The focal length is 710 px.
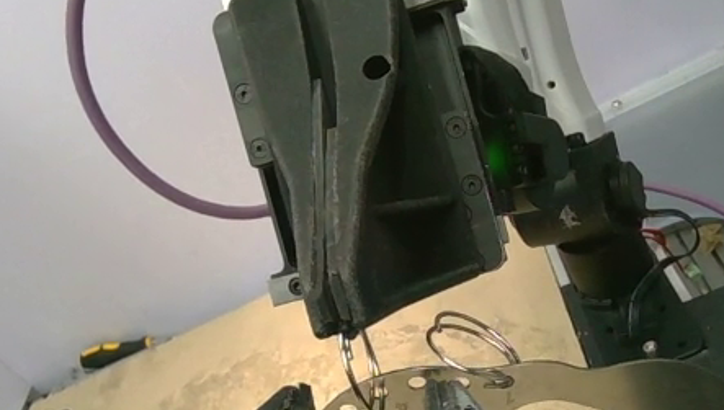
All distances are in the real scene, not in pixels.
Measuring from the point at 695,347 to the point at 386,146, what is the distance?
0.357 metres

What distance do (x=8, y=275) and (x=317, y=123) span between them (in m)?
0.852

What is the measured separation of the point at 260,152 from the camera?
231 millimetres

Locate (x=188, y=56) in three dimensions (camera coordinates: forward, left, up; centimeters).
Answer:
(76.7, 17.9, 15.3)

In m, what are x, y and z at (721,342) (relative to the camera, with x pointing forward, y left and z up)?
(0.459, -0.246, -0.093)

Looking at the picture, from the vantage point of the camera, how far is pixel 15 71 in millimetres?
780

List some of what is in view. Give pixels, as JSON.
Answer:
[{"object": "keyring", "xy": [375, 397]}]

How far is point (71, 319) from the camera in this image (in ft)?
3.123

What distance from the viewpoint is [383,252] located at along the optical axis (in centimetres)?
17.4

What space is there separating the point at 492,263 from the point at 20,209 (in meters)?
0.791

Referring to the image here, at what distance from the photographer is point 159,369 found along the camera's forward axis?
84.1 cm

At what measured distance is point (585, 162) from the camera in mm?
453

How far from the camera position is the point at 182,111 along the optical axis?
0.798 metres

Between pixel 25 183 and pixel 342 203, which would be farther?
pixel 25 183

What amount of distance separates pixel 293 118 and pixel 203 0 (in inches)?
23.06

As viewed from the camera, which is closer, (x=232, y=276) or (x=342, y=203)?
(x=342, y=203)

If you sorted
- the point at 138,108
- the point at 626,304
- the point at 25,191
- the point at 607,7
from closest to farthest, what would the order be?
the point at 626,304 < the point at 607,7 < the point at 138,108 < the point at 25,191

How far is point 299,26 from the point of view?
211 millimetres
